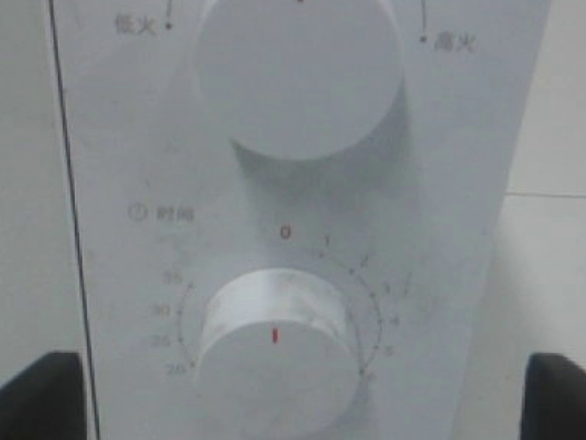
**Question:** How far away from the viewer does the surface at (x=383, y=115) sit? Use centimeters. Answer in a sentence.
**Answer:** The camera sees the surface at (x=383, y=115) at a depth of 14 cm.

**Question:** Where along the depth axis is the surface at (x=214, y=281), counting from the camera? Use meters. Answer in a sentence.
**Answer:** Measured from the camera, the surface at (x=214, y=281) is 0.18 m away.

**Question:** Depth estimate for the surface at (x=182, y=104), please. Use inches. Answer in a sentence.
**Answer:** Relative to the camera, the surface at (x=182, y=104) sits at a depth of 6 in.

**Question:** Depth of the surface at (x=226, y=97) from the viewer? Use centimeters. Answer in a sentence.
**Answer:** The surface at (x=226, y=97) appears at a camera distance of 13 cm.

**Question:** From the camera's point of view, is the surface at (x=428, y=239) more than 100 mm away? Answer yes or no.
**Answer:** yes

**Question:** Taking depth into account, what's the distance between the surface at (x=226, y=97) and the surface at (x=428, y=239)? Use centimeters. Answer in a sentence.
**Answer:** The Euclidean distance from the surface at (x=226, y=97) to the surface at (x=428, y=239) measures 6 cm.

